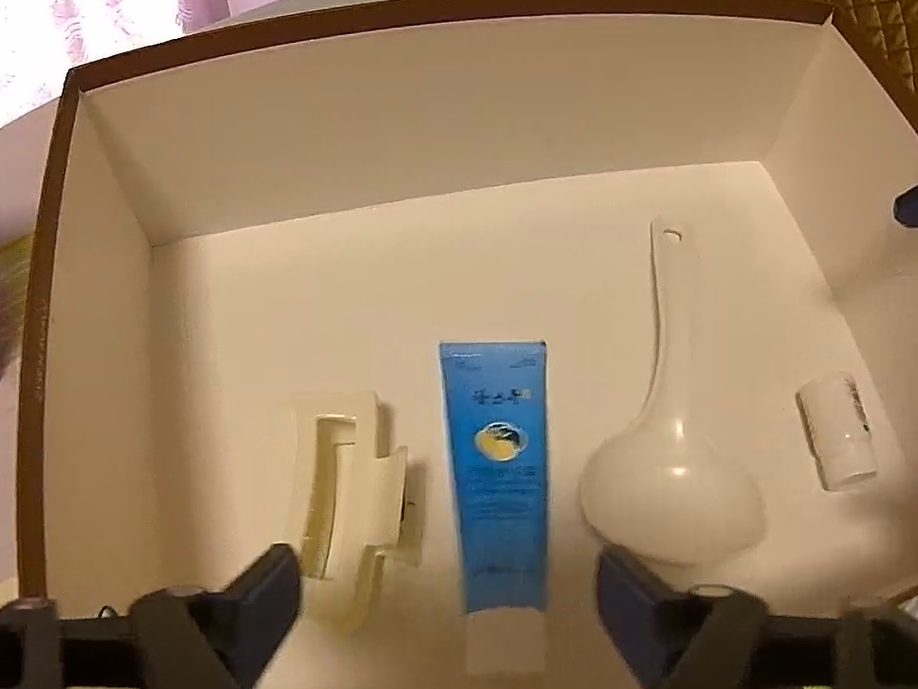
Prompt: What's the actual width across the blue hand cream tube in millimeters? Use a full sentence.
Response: The real width of the blue hand cream tube is roughly 34 mm.

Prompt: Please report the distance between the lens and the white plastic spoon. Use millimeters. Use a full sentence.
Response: From where the picture was taken, the white plastic spoon is about 260 mm away.

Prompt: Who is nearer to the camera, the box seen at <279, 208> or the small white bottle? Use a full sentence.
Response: Of the box seen at <279, 208> and the small white bottle, nearest the camera position is the small white bottle.

